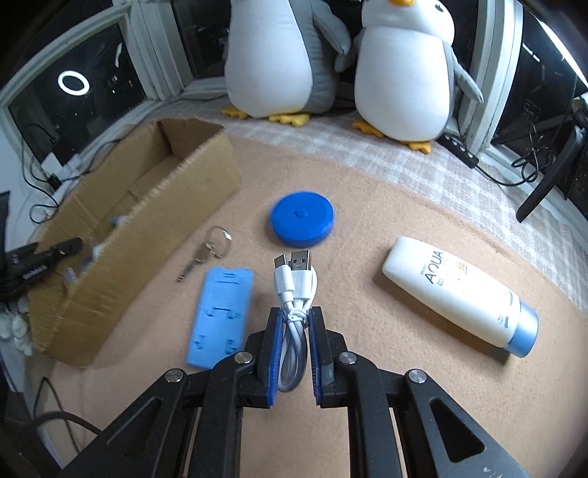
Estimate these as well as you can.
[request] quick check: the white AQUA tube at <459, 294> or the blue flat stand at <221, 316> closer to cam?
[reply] Pretty sure it's the white AQUA tube.
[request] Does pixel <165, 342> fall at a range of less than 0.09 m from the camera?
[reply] no
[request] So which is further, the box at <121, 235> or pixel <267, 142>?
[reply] It would be pixel <267, 142>.
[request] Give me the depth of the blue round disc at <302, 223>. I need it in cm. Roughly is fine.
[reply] I'd say 17 cm.
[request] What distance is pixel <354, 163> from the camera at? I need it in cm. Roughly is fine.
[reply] 22 cm or so.
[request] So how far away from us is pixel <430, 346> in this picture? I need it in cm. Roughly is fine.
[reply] The camera is 13 cm from pixel <430, 346>.
